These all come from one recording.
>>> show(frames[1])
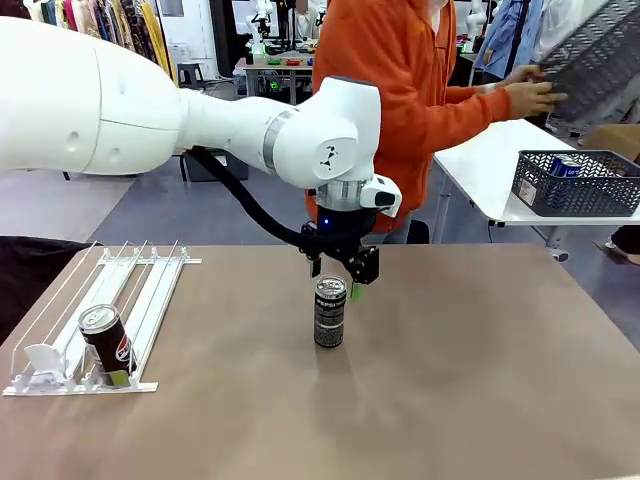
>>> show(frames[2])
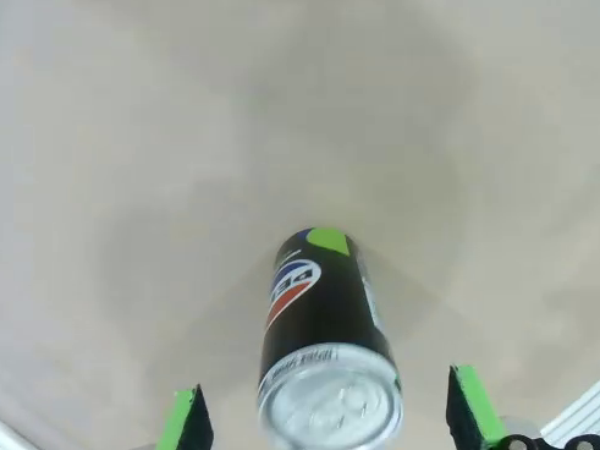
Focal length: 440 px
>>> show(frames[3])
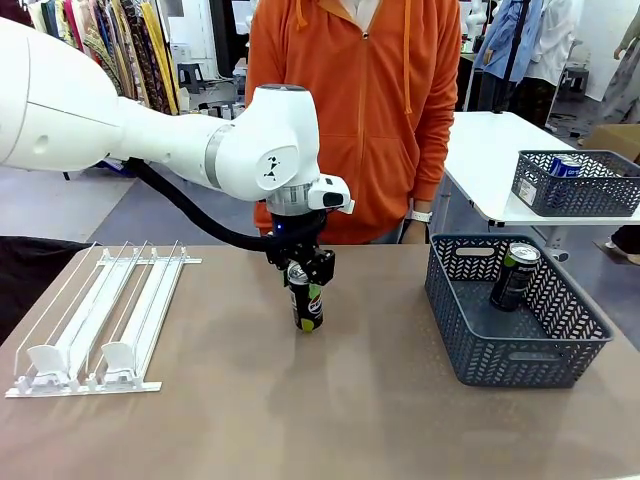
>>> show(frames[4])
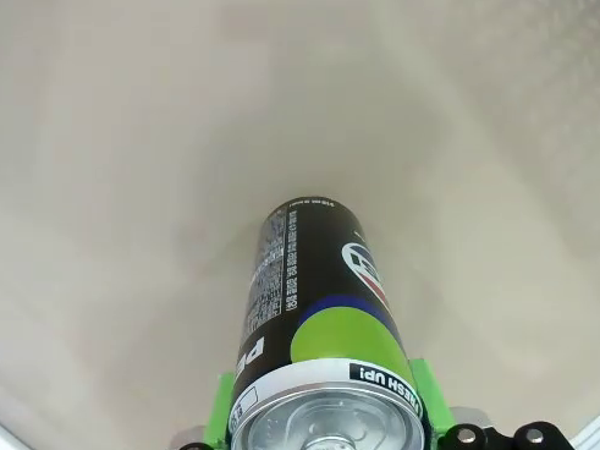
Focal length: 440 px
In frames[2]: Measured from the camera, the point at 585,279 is 279 millimetres away.
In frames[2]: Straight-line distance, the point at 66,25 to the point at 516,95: 277 millimetres.
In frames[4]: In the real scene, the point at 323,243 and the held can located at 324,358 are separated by 70 millimetres, point to point.
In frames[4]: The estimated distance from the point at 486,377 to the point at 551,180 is 143 millimetres.
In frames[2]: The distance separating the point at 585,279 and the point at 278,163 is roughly 238 millimetres.
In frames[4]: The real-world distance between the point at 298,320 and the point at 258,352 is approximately 15 millimetres.
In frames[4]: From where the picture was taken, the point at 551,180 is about 243 millimetres away.
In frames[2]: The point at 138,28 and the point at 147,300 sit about 176 millimetres from each other.
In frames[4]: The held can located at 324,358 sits 109 millimetres from the camera.
